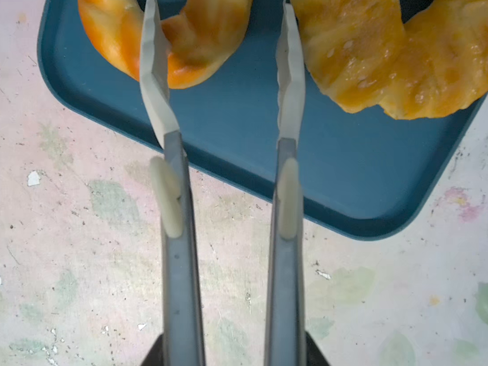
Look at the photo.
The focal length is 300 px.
Operator: Is the blue tray located at (350, 173) on the left or right of the gripper as seen in the photo?
Robot: Right.
Operator: distance camera the blue tray located at (350, 173)
[centimetres]
Robot: 20.6 cm from the camera.
